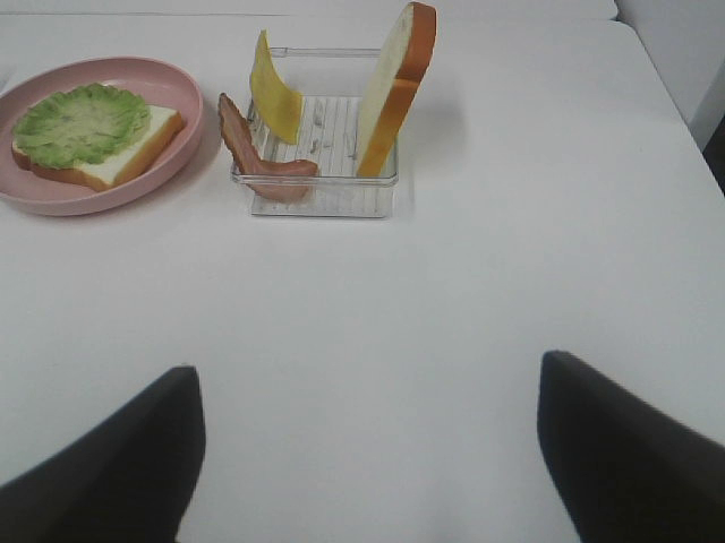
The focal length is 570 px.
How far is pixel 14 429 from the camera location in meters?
0.362

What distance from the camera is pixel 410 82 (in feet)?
1.399

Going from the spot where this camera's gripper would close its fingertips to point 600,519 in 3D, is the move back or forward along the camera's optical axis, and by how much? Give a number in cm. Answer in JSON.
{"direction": "back", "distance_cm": 2.5}

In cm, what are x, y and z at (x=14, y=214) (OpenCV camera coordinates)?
(-29.5, -3.1, 48.4)

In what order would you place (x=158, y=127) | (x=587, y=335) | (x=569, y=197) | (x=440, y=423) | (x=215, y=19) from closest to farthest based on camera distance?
(x=440, y=423), (x=587, y=335), (x=569, y=197), (x=158, y=127), (x=215, y=19)

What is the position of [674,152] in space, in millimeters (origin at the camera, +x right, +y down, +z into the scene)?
(283, -90, 520)

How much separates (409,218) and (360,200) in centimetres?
4.5

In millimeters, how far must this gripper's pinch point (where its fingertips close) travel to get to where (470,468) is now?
250

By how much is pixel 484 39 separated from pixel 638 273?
34.4 centimetres

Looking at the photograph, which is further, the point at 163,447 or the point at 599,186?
the point at 599,186

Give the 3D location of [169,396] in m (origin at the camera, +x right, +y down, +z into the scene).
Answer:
(-0.034, 0.026, 0.101)

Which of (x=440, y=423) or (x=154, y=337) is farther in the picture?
(x=154, y=337)

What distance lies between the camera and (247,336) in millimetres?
402

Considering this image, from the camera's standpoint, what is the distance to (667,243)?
0.451 metres

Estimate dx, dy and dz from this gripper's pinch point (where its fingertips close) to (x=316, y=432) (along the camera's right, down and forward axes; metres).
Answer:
(-0.029, 0.083, 0.236)

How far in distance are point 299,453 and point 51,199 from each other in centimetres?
31.4

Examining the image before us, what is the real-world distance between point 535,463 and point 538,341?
0.086m

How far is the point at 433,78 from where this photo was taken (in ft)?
1.977

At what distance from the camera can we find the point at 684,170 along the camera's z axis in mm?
505

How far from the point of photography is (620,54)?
0.622 metres

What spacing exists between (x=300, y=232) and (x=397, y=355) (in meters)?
0.138

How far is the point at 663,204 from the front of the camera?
0.479m

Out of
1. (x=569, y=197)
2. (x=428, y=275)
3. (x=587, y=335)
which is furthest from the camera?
(x=569, y=197)

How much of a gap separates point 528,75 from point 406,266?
29.2cm

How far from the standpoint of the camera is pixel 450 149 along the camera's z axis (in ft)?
1.737

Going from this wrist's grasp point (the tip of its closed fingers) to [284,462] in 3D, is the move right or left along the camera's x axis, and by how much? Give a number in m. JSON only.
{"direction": "left", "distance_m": 0.047}

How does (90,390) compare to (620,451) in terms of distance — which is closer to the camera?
(620,451)
